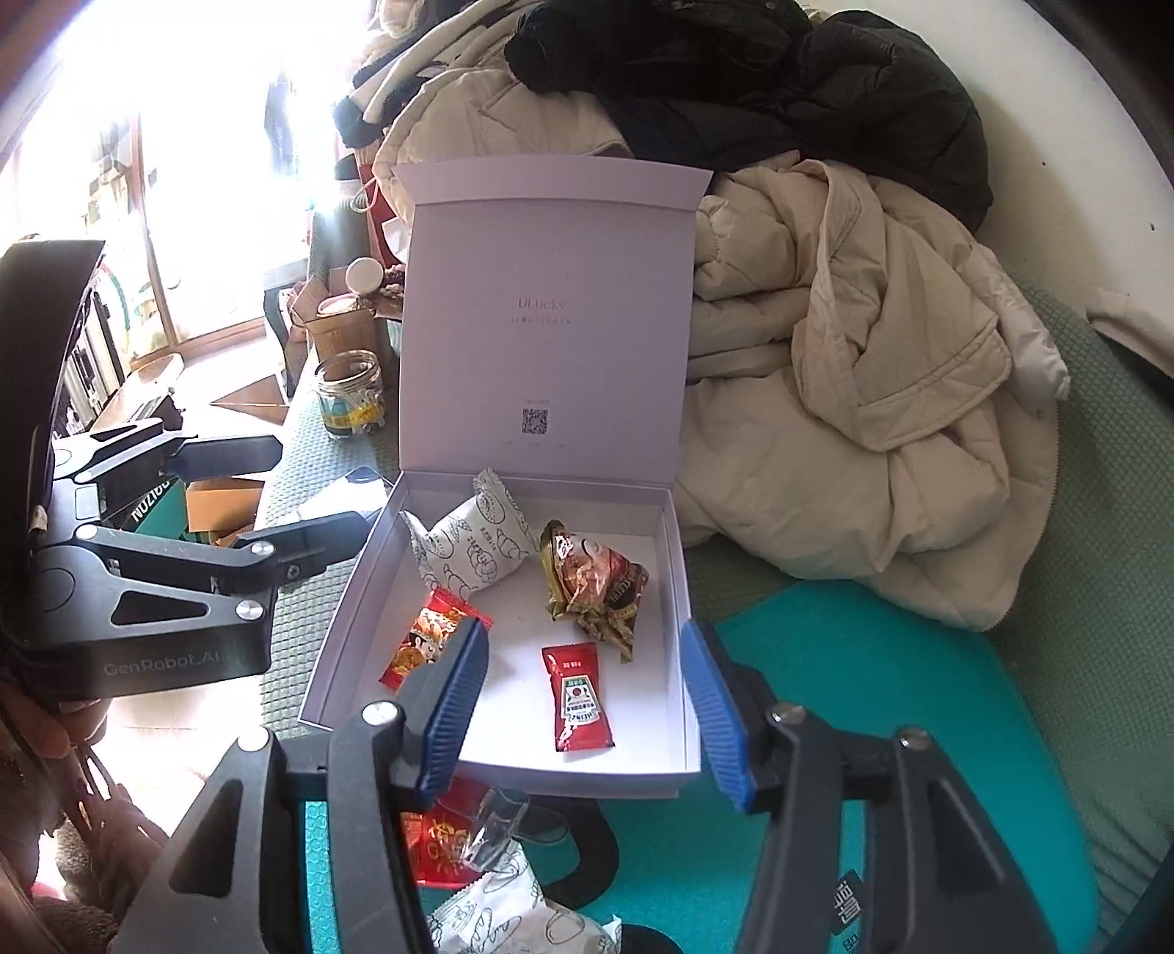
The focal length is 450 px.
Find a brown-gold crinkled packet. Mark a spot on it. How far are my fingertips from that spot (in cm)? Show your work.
Where the fingertips would meet: pixel (586, 632), depth ≈ 12.9 cm
Brown-gold crinkled packet: pixel (595, 584), depth ≈ 28.7 cm
Forward = object depth − fingertip depth = 28.7 − 12.9 = 15.8 cm
Right of the fingertips ≈ 0.7 cm
Down from the fingertips ≈ 1.2 cm
Straight-line distance = √(forward² + right² + down²) = √(15.8² + 0.7² + 1.2²) = 15.9 cm
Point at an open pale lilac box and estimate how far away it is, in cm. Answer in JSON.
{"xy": [679, 588], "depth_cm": 29.7}
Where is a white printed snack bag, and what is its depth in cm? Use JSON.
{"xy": [474, 547], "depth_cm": 30.8}
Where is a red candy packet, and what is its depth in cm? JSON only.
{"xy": [423, 643], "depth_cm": 28.2}
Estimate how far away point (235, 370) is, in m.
1.420
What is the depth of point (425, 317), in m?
0.316
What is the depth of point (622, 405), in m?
0.336
